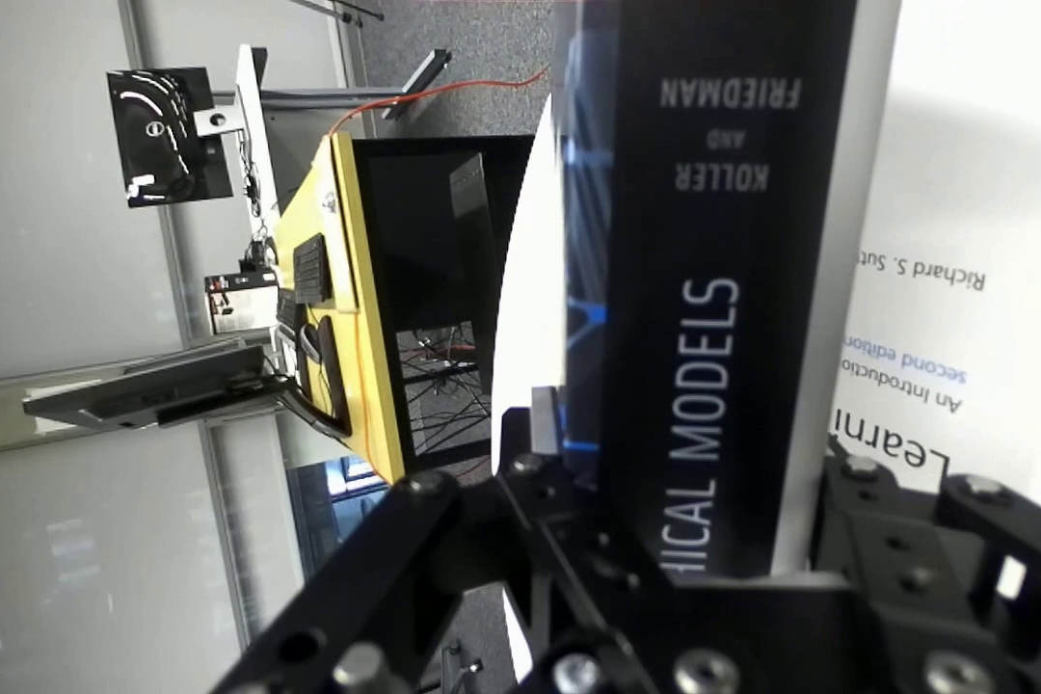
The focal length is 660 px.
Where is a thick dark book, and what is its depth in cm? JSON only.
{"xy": [723, 93], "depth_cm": 9.6}
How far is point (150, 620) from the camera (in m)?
3.297
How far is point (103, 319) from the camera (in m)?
3.187
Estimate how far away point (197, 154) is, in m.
2.362
